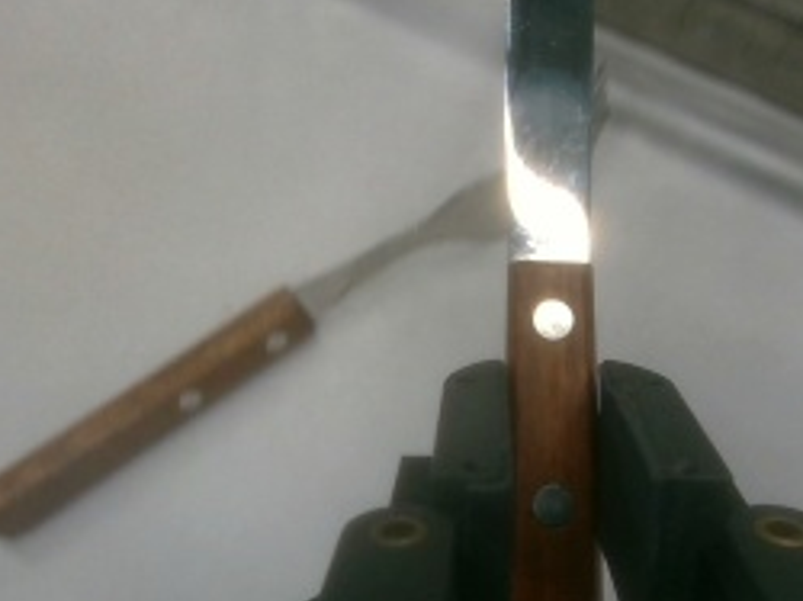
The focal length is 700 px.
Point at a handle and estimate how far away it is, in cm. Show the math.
Location: (142, 412)
Opposite edges: (120, 396), (151, 441)
Size in pixels = √((151 - 120)² + (441 - 396)²) = 55 px
Real size ≈ 1.4 cm
Distance = focal length · real size / size in pixels = 700 · 1.4 / 55 = 17.8 cm
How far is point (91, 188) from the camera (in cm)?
21.2
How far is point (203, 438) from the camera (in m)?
0.188
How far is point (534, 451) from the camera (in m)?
0.088
